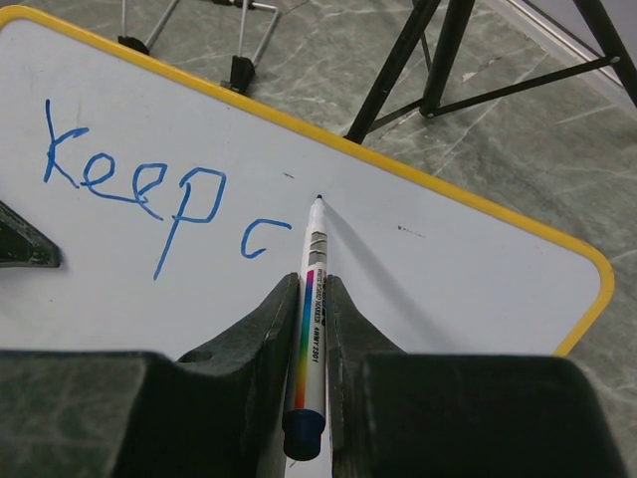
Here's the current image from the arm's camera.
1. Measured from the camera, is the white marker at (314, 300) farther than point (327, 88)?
No.
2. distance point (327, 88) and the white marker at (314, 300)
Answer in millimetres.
379 millimeters.
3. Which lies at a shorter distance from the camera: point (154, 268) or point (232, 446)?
Point (232, 446).
